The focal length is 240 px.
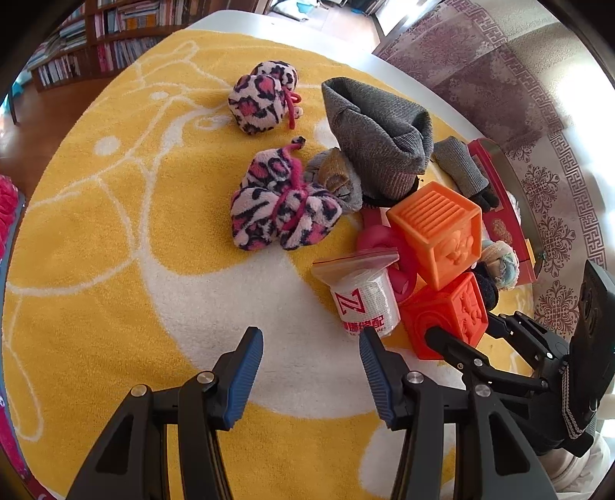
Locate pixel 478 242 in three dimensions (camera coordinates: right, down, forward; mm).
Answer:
(128, -22, 148)

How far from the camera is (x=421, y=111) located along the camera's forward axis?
0.117m

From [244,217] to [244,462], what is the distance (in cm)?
15.9

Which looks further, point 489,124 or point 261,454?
point 489,124

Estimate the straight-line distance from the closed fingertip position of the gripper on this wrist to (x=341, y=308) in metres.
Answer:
0.026

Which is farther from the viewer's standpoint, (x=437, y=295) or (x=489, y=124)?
(x=489, y=124)

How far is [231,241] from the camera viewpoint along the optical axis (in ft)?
0.487

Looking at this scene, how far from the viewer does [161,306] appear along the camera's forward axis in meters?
0.123

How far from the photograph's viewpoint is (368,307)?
0.136 metres

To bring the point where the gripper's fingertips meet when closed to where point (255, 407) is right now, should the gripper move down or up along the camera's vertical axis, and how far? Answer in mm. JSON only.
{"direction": "down", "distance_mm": 52}

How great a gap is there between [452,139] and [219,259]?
0.315 meters

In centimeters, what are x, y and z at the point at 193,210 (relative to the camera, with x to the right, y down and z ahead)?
(-8.0, -4.1, 14.2)

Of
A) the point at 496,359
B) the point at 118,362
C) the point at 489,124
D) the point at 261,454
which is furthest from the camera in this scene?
the point at 489,124

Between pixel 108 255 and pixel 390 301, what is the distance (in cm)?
18.7

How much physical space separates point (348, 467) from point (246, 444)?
0.283 ft

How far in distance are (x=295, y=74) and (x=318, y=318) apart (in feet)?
0.693

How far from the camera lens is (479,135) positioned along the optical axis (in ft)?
1.420

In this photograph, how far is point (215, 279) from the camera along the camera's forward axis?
5.50 inches

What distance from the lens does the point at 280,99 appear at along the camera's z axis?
0.508 ft

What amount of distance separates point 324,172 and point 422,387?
5.01 inches

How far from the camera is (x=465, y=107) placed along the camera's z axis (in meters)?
0.438

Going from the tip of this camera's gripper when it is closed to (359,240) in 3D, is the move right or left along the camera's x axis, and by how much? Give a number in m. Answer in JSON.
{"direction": "right", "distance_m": 0.035}

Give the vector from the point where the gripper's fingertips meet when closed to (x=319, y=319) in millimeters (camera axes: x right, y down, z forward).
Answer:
(6, -2, 30)

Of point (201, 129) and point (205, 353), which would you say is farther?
point (201, 129)

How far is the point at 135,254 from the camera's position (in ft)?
0.397

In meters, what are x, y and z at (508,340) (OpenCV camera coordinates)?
(0.175, 0.062, 0.151)

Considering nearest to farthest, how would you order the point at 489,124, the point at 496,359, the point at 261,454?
the point at 261,454 → the point at 496,359 → the point at 489,124
